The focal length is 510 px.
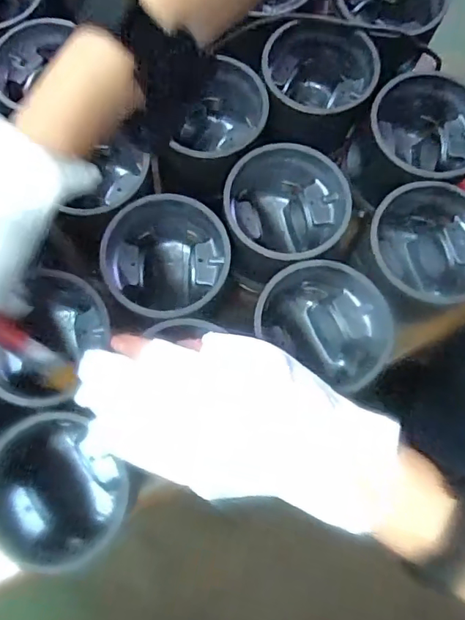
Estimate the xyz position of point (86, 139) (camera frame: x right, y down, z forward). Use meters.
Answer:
(-0.074, -0.087, 0.247)

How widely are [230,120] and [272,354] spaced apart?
0.233m

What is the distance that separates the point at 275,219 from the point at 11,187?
260mm

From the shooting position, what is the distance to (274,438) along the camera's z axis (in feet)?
1.046

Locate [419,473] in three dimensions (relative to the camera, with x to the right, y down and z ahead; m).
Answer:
(0.103, 0.090, 0.300)

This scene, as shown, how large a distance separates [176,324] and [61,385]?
86 mm

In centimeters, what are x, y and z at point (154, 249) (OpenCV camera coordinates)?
(-6.6, -5.1, 42.0)

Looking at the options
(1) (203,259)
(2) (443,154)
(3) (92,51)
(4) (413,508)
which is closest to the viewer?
(3) (92,51)

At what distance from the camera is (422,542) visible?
292 millimetres

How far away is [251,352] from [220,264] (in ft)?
0.247

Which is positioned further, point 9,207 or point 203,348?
point 203,348

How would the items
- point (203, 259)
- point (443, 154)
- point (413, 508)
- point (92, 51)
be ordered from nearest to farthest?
point (92, 51)
point (413, 508)
point (203, 259)
point (443, 154)

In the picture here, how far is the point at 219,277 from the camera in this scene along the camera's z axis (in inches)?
14.16

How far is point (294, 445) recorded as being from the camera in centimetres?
31.7

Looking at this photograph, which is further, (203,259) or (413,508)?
(203,259)

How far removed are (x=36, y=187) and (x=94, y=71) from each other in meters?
0.062

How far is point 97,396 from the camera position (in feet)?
1.042

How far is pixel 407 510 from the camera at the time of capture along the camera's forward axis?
0.298 meters

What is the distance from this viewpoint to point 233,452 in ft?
1.042

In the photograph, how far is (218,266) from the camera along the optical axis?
0.364 m

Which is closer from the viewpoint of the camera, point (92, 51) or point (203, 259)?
point (92, 51)

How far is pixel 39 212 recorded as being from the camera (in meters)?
0.235

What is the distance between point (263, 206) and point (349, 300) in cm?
12.1
